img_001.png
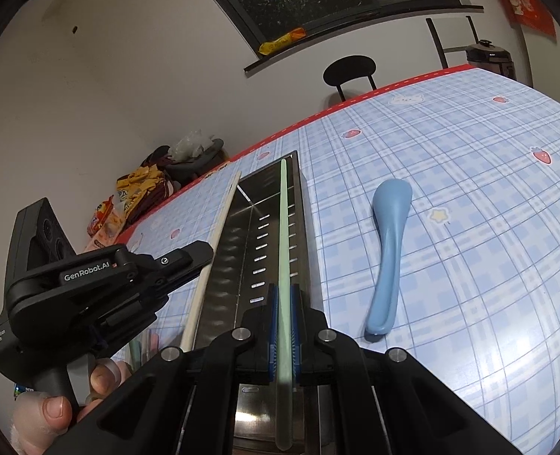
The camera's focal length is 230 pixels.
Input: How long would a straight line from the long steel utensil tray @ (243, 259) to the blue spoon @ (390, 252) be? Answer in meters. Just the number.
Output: 0.148
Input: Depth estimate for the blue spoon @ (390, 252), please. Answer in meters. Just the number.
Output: 0.148
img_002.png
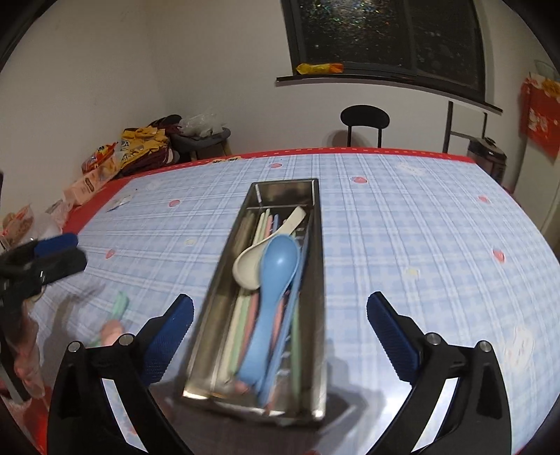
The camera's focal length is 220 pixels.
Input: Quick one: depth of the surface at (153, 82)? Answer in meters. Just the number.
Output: 0.938
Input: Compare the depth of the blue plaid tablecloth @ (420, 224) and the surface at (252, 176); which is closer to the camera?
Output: blue plaid tablecloth @ (420, 224)
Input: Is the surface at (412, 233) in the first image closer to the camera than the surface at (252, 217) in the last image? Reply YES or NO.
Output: YES
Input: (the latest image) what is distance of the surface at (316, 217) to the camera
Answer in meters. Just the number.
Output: 0.226
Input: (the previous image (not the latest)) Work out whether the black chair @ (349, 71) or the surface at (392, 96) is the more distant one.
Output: black chair @ (349, 71)
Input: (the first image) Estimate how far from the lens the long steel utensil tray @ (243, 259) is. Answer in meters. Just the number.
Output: 0.237
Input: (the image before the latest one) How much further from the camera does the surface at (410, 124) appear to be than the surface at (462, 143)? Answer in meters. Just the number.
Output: 0.071
